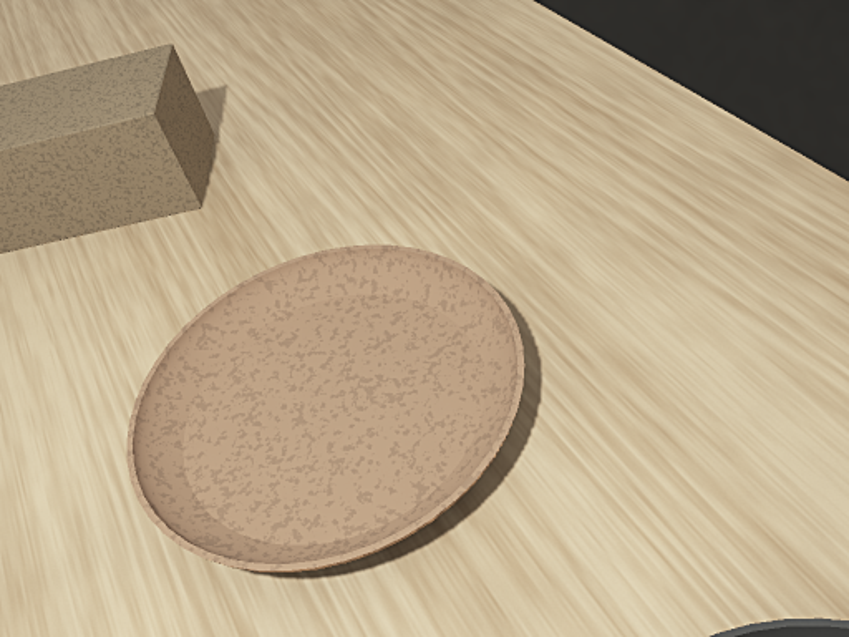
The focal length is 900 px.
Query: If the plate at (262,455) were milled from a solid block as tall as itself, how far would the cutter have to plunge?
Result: Roughly 15 mm.
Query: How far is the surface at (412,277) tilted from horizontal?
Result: Roughly 38 deg.
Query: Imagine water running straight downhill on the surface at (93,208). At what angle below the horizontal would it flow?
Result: Roughly 90 deg.
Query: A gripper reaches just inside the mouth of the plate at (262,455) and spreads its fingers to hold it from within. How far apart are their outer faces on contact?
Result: Roughly 162 mm.
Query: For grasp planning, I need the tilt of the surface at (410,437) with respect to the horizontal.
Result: Roughly 0 deg.
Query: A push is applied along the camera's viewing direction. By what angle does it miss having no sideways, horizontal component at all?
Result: Roughly 46 deg.
